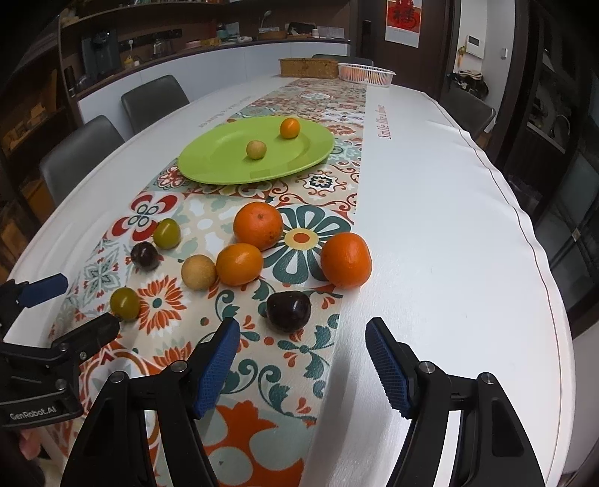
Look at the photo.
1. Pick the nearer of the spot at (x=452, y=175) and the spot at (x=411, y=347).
The spot at (x=411, y=347)
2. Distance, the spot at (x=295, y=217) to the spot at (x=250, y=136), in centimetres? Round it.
About 21 cm
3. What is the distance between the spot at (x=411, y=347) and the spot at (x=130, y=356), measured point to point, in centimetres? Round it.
About 21 cm
